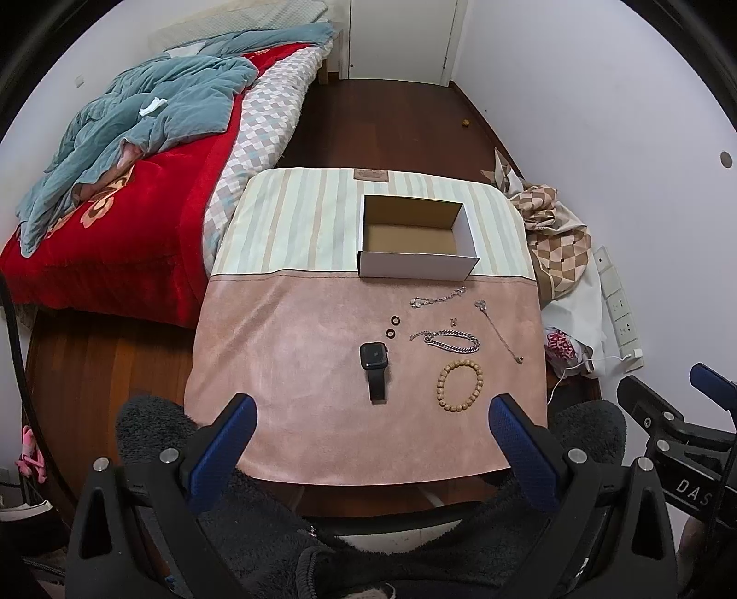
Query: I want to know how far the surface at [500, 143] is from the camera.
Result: Depth: 1330 mm.
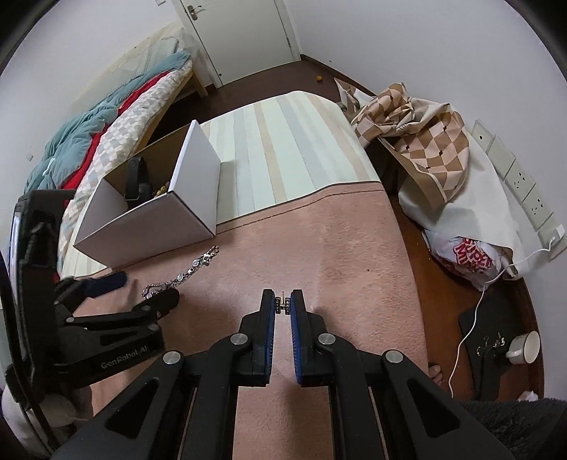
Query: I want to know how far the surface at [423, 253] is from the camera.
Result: Depth: 554 mm.
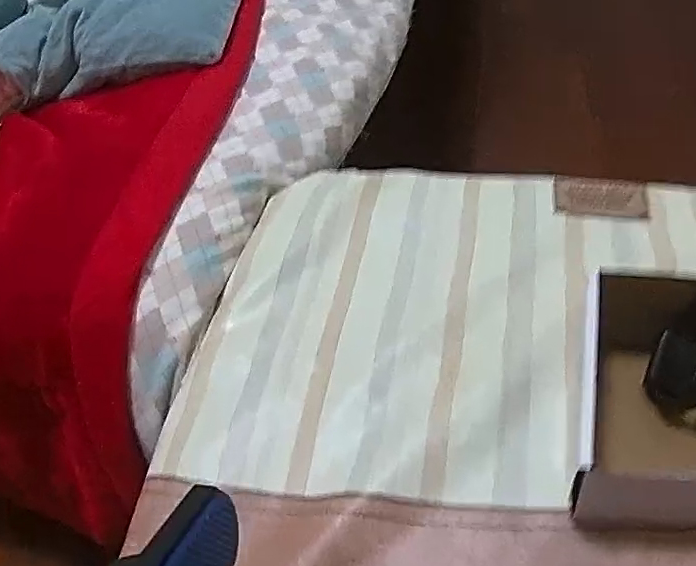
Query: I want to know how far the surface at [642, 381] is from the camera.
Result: Depth: 334 mm.
